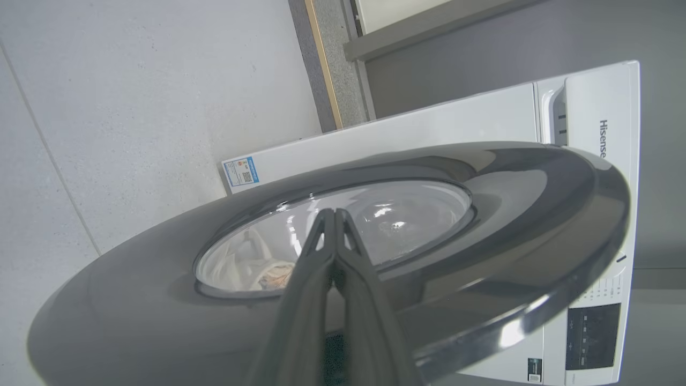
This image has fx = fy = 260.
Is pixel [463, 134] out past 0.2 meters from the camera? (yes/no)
yes
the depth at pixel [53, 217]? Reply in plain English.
The depth of pixel [53, 217] is 0.424 meters.
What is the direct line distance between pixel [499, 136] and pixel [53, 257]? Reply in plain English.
The distance of pixel [499, 136] from pixel [53, 257] is about 0.777 meters.
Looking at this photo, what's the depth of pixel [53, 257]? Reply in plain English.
Pixel [53, 257] has a depth from the camera of 0.429 meters.
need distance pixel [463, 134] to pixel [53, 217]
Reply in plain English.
The actual distance between pixel [463, 134] and pixel [53, 217] is close to 0.705 meters.
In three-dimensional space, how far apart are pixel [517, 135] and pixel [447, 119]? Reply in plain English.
The distance separating pixel [517, 135] and pixel [447, 119] is roughly 0.112 meters.
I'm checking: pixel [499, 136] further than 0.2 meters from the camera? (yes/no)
yes
